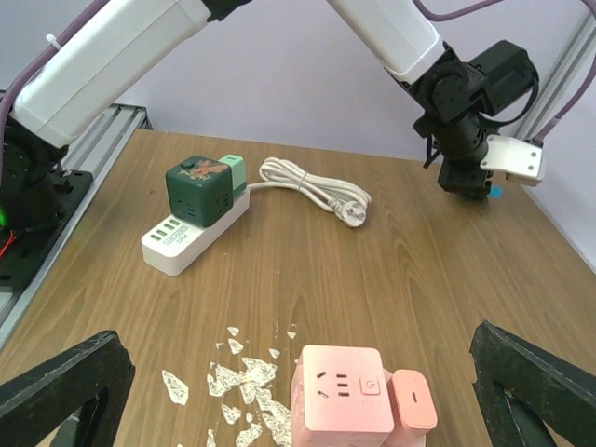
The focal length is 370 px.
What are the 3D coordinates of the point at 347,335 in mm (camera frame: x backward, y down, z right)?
(-380, 116, 50)

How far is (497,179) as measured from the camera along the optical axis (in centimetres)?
67.6

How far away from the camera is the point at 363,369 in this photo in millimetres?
259

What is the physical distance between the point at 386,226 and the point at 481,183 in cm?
14.2

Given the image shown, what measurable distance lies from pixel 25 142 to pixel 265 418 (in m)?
0.332

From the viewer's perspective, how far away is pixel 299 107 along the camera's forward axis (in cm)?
66.5

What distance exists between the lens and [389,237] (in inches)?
19.94

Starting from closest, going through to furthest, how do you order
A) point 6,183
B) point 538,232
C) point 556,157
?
point 6,183 → point 538,232 → point 556,157

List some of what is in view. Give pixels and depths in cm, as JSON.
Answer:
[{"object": "smooth pink plug", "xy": [413, 400], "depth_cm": 26.4}, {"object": "white power strip", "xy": [191, 237], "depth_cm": 40.5}]

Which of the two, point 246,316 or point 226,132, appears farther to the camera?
point 226,132

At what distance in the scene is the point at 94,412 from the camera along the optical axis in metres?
0.083

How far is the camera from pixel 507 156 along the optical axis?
0.477 metres

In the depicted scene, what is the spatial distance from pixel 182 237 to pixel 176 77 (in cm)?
35.9

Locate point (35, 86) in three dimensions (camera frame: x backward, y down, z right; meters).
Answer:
(-0.314, -0.121, -0.230)

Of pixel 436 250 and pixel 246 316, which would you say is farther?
pixel 436 250

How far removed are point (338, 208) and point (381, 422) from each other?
309mm

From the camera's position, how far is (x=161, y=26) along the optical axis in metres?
0.305

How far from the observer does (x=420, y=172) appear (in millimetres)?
655
